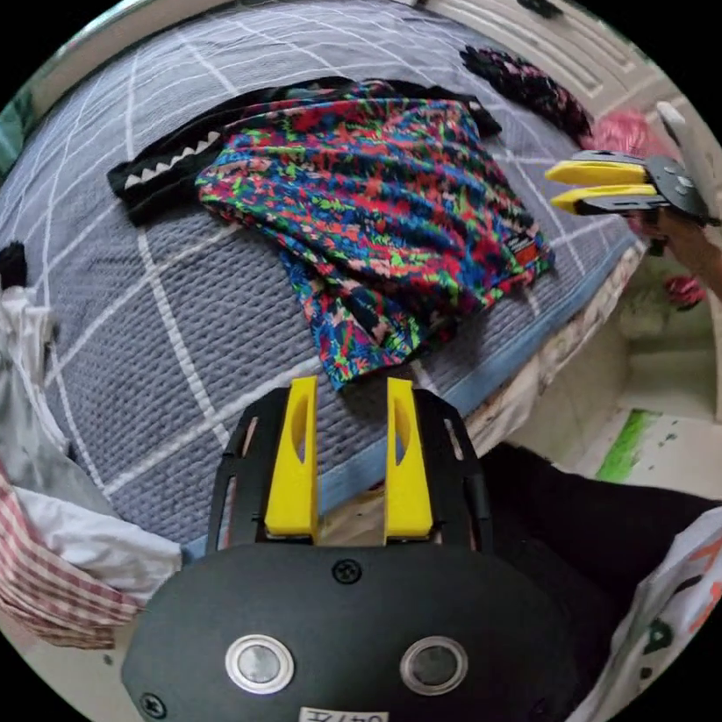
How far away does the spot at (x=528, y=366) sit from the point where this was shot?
9.6 in
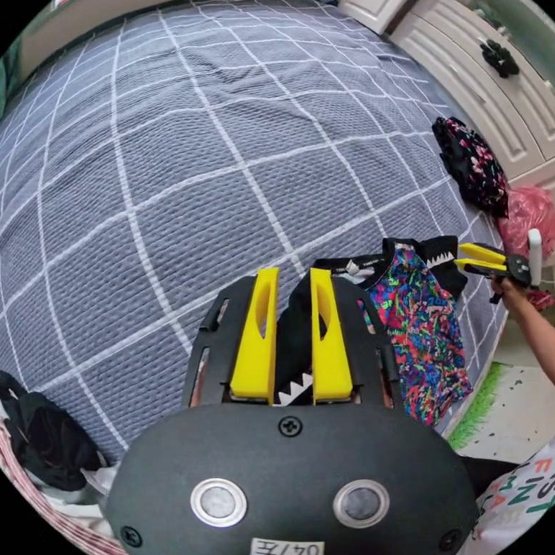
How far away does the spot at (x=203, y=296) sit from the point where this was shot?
9.2 in
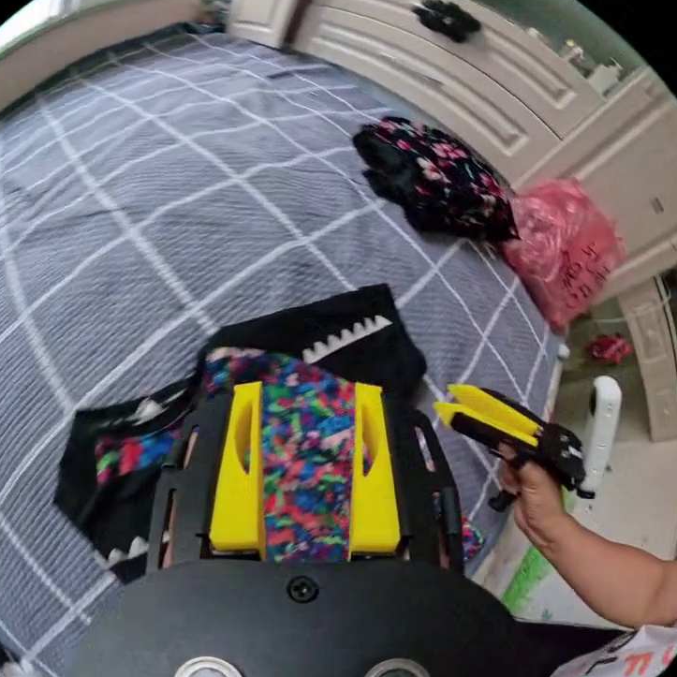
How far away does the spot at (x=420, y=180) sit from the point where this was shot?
17.3 in
